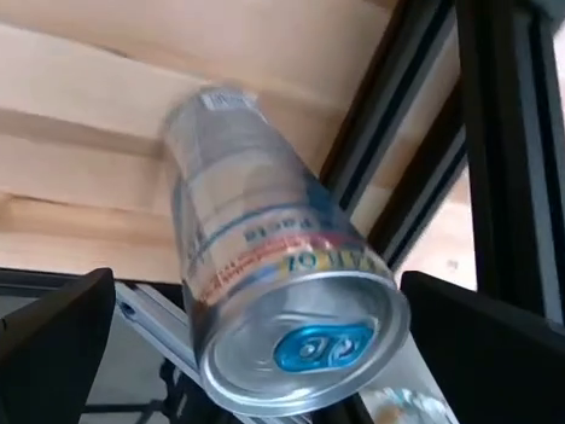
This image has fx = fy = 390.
Checking the silver can against the black frame rail, the one nearer my gripper is the silver can.
